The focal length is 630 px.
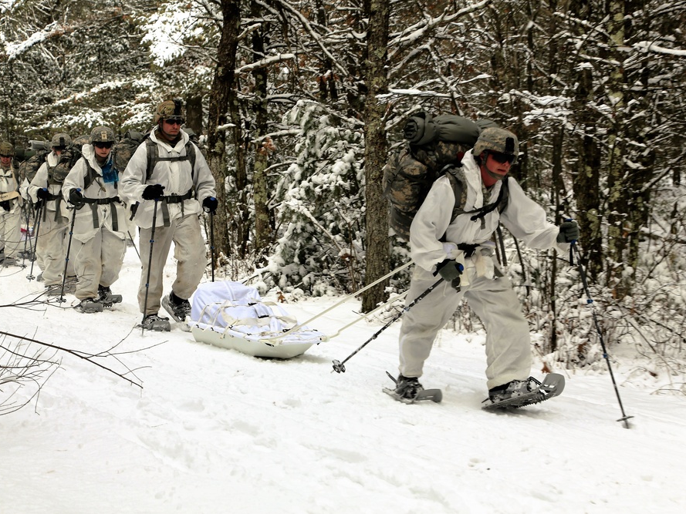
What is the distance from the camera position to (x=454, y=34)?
39.9 ft

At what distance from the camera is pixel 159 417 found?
13.9 ft

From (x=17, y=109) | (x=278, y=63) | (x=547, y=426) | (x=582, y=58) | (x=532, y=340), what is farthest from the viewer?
(x=17, y=109)

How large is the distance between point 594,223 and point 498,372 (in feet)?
15.4

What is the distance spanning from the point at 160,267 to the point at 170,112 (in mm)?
2007

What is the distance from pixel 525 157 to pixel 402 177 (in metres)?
7.92

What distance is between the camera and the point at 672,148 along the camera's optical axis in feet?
36.5

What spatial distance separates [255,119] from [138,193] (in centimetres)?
713

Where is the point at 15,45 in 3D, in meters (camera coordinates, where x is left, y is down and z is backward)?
(11.03, -7.15, -21.41)

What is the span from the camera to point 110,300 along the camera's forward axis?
31.2 feet

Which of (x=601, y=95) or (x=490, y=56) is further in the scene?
(x=490, y=56)

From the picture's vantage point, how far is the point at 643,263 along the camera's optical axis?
12548 mm

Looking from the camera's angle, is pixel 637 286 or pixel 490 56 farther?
pixel 490 56

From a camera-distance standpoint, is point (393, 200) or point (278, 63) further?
point (278, 63)

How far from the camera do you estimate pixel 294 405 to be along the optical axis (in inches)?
188

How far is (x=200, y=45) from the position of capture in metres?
15.5

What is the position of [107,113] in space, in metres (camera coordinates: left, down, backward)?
(7.79, -4.75, -20.99)

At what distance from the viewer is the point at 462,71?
463 inches

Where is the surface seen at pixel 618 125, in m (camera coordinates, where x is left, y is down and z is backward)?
(-3.57, -1.71, -8.14)

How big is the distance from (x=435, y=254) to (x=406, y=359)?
103 cm

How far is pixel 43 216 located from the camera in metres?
11.6

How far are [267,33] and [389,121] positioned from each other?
15.0ft

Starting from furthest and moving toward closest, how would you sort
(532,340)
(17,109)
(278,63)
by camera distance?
(17,109) → (278,63) → (532,340)
